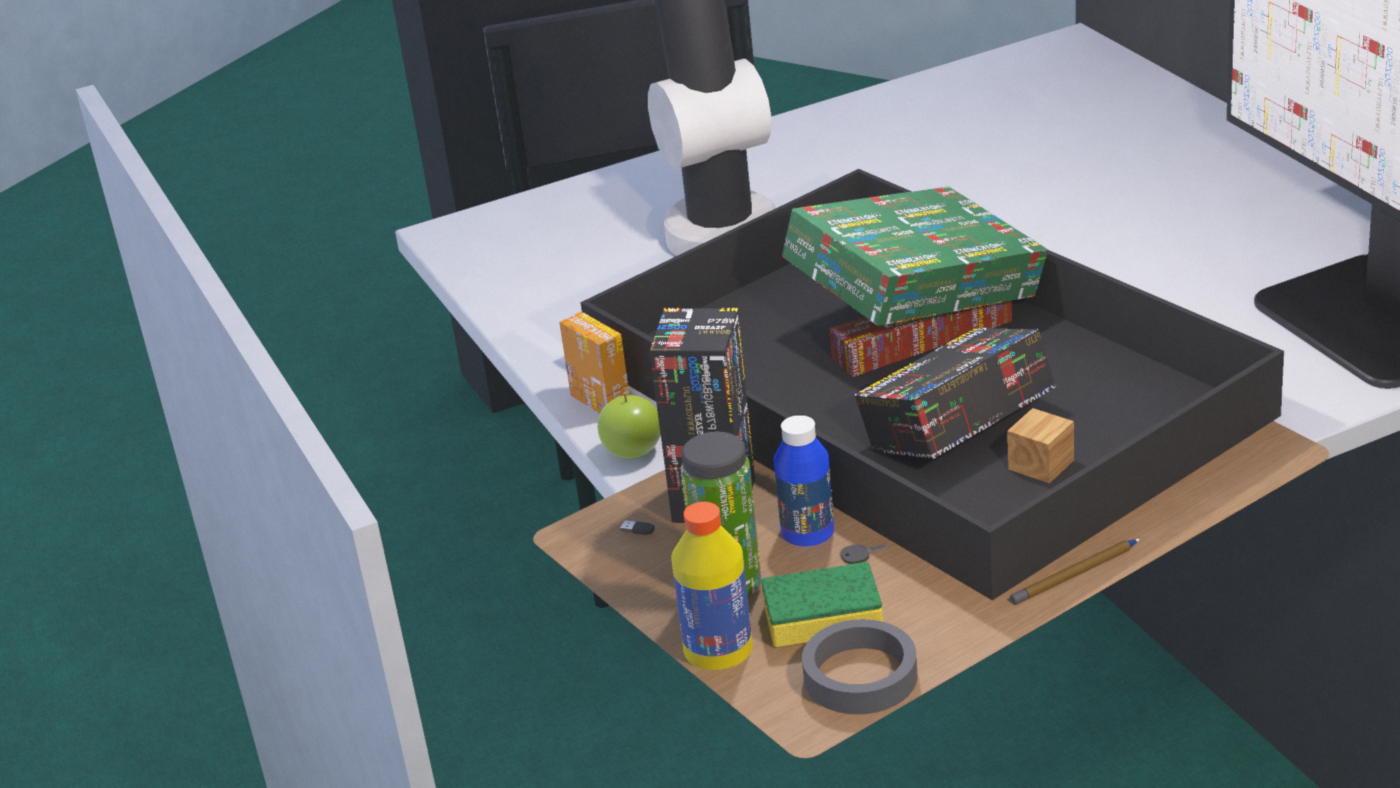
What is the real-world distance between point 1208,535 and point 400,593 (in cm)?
133.0

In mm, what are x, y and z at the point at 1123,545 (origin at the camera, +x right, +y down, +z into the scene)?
(381, 136, 1977)

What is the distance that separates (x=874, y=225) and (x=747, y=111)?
261mm

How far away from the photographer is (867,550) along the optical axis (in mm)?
2019

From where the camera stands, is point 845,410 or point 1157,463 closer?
point 1157,463

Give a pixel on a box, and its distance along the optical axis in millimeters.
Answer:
(913, 254), 2213 millimeters

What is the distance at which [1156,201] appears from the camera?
253.3 cm

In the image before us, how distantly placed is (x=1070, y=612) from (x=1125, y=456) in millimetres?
1459

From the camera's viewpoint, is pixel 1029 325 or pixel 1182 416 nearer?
pixel 1182 416

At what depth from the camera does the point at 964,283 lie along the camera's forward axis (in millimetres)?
2232

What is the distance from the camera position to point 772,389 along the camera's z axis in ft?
7.442

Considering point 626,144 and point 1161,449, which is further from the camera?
point 626,144

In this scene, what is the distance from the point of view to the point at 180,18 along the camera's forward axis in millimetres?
5438

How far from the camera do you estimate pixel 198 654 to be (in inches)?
139.51

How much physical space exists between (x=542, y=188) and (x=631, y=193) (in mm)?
117

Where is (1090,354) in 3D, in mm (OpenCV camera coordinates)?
(403, -41, 2264)

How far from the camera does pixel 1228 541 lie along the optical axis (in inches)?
120.15

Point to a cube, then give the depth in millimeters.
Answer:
(1040, 445), 2063 millimeters

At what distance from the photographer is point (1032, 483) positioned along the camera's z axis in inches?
81.98
